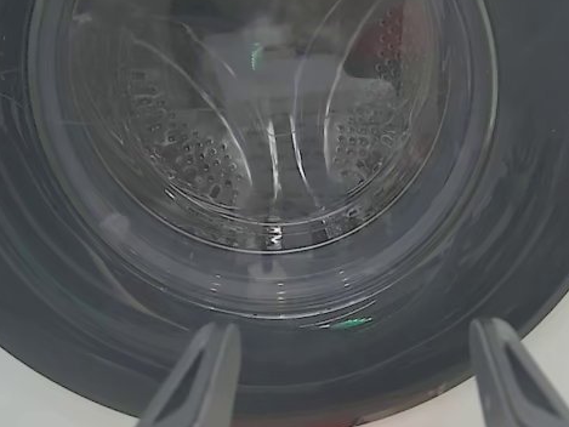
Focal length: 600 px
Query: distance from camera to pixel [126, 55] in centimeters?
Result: 37.2
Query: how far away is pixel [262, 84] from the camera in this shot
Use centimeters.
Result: 39.0
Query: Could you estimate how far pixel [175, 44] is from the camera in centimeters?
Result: 37.4
